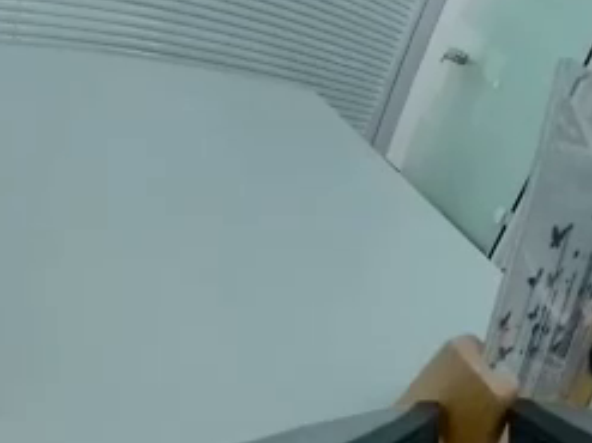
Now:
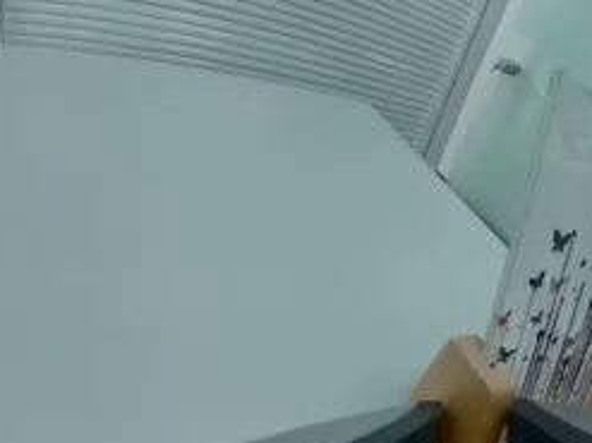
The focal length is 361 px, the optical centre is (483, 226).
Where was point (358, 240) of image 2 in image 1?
[302, 207]
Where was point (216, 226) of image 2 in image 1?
[167, 196]
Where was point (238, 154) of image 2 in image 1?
[187, 135]
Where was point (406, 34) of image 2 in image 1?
[352, 23]
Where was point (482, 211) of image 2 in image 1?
[438, 201]
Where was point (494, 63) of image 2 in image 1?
[443, 53]
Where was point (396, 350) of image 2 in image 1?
[337, 298]
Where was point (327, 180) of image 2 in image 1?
[273, 157]
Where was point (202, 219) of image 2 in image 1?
[153, 190]
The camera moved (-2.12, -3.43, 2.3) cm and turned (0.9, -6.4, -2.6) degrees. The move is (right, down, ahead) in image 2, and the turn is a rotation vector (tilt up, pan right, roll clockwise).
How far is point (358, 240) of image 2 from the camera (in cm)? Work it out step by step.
Same point in image 1: (302, 207)
Lens distortion: too large to triangulate
Estimated depth: about 34.3 cm
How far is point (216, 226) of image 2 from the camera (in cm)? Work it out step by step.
Same point in image 1: (167, 196)
Lens distortion: too large to triangulate
Estimated depth: about 27.3 cm
